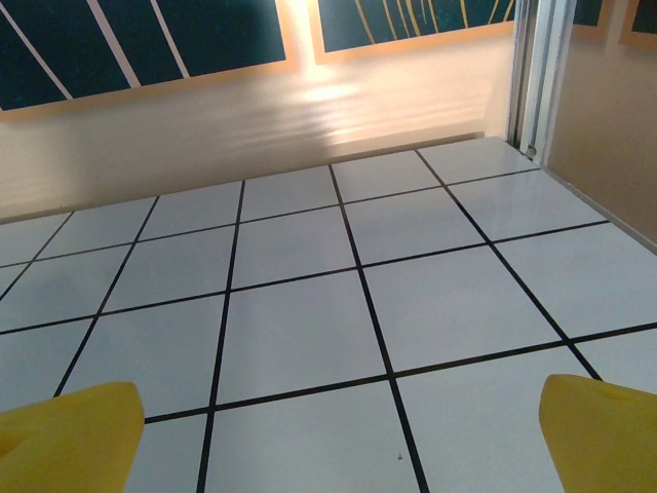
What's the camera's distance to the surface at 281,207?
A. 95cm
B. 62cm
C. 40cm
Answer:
C
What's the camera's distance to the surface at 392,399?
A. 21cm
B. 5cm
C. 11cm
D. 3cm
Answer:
A
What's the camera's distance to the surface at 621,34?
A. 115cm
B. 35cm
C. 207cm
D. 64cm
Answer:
B
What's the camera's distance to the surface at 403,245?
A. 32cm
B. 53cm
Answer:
A
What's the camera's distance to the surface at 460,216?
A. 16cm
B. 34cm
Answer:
B
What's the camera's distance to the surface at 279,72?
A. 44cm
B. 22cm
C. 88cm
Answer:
A
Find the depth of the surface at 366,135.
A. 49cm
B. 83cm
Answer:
A
